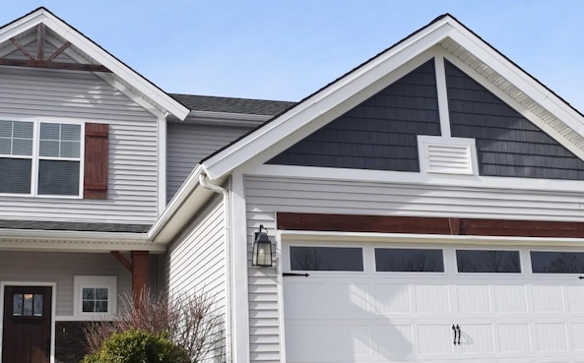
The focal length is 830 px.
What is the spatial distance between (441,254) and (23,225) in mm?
7118

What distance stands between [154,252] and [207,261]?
11.6 ft

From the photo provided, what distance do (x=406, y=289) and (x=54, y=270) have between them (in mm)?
7365

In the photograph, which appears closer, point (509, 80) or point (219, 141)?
point (509, 80)

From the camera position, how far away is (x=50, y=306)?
15.3 m

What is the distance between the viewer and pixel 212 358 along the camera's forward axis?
1119 cm

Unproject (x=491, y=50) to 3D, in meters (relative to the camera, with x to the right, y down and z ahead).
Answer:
(2.87, -1.88, 12.17)

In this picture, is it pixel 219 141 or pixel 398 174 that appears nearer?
pixel 398 174

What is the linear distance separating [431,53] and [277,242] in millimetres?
3860

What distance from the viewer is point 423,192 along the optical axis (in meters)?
11.5

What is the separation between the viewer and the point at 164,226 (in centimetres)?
1340

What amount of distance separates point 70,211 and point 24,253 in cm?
118

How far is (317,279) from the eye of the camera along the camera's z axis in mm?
10712

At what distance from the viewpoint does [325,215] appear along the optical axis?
35.8 feet

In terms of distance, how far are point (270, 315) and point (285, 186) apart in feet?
5.65

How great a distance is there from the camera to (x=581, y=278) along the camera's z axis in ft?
39.5

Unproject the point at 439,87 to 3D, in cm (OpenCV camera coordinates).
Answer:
(212, -136, 1215)

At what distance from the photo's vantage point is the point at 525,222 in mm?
11863

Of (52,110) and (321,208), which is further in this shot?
(52,110)

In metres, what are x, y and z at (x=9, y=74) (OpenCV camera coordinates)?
(-5.36, -2.04, 15.60)

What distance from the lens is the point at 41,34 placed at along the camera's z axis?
15710 mm
